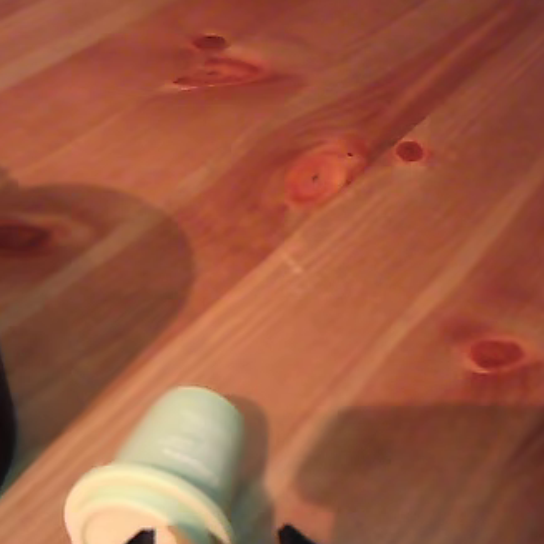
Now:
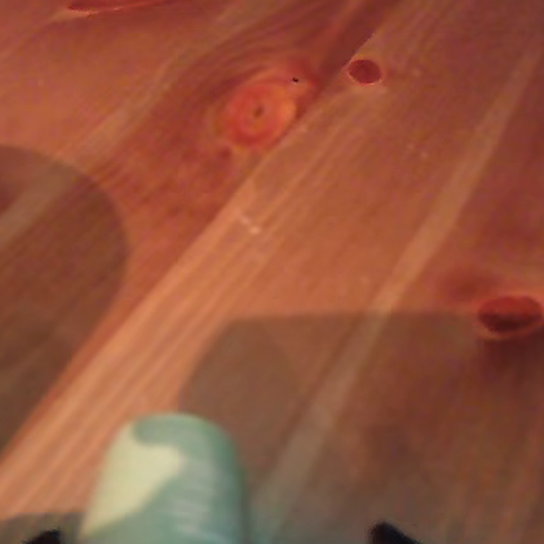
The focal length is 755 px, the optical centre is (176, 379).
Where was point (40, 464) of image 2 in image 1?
[109, 424]
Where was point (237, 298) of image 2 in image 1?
[275, 320]
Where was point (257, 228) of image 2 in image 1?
[299, 269]
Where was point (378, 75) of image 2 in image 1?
[420, 155]
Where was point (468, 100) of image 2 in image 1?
[493, 182]
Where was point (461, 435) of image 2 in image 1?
[437, 440]
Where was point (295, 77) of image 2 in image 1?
[349, 152]
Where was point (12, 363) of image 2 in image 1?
[97, 350]
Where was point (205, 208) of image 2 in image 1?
[260, 250]
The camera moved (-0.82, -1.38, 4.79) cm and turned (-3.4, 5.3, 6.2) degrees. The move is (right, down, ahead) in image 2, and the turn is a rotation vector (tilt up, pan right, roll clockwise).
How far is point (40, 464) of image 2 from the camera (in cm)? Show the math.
In image 1: (109, 424)
Lens distortion: small
Corrected for the turn = (109, 424) rotated by (3.4, -5.3, -6.2) degrees = (41, 390)
Shift in y = 390 − 464 = -74 px
Pixels from centre = 390 − 379 = 11 px
Depth = (focal length × move down − pixels from centre × move ahead) ÷ shift = (755 × (-1.38) − 11 × 4.79) ÷ (-74) = (-1041.9 − 52.69) ÷ (-74) = -1094.59 ÷ (-74) = 14.8 cm
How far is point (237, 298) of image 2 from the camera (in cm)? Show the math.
In image 1: (275, 320)
Lens distortion: small
Corrected for the turn = (275, 320) rotated by (3.4, -5.3, -6.2) degrees = (196, 269)
Shift in x = 196 − 237 = -41 px
Pixels from centre = 196 − 176 = 20 px
Depth = (focal length × move right − pixels from centre × move ahead) ÷ shift = (755 × (-0.82) − 20 × 4.79) ÷ (-41) = (-619.1 − 95.8) ÷ (-41) = -714.9 ÷ (-41) = 17.4 cm
